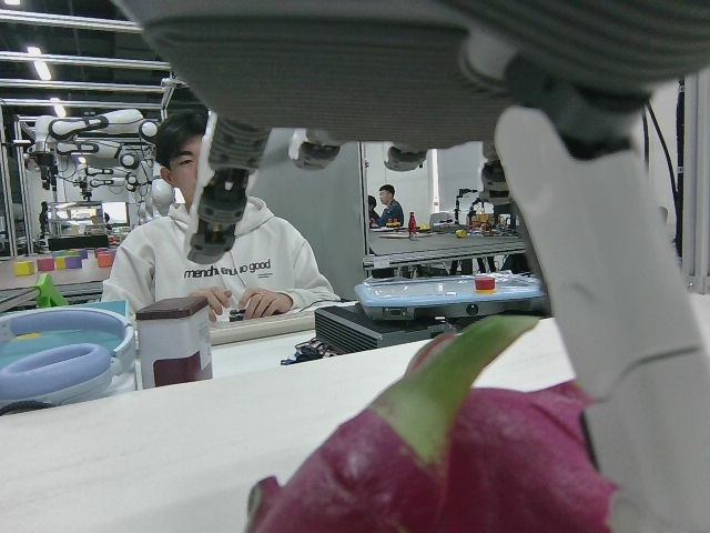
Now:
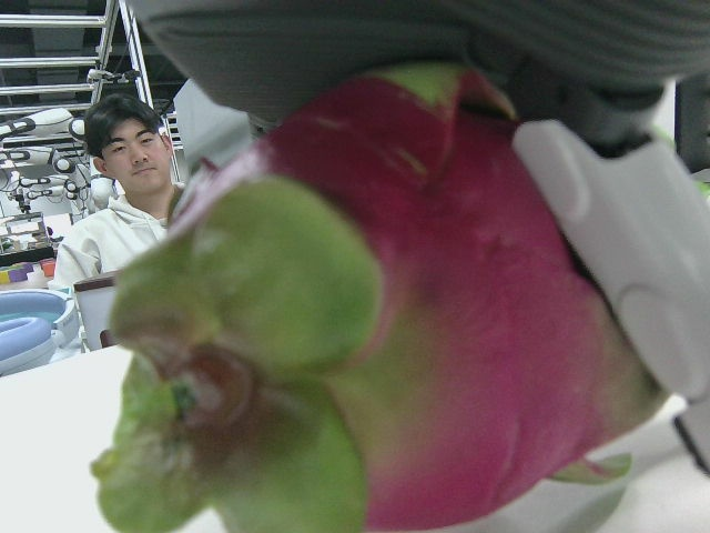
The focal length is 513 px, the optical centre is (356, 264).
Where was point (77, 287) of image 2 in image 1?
[138, 315]
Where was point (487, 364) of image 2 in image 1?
out of view
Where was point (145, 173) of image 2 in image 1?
hidden
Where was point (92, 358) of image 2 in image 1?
[147, 398]
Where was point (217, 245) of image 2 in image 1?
out of view
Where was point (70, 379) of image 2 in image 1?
[127, 423]
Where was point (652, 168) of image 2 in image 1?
moved
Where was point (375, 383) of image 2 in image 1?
out of view
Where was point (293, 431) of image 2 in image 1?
out of view
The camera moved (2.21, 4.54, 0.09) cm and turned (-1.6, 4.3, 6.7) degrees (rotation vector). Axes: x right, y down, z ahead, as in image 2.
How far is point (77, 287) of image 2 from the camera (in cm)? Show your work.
In image 1: (138, 315)
Lens distortion: small
Corrected for the turn = (138, 315) rotated by (1.6, -4.3, -6.7) degrees = (99, 330)
Shift in y = 330 - 287 = 43 px
Pixels from centre = 330 - 264 = 66 px
Depth = (focal length · move down - pixels from centre · move ahead) / shift = (513 · 4.54 - 66 · 0.09) / 43 = (2329.02 - 5.94) / 43 = 2323.08 / 43 = 54.0 cm
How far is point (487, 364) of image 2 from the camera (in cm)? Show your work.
In image 1: out of view, so can't triangulate
Depth by eye ≈ 7.8 cm
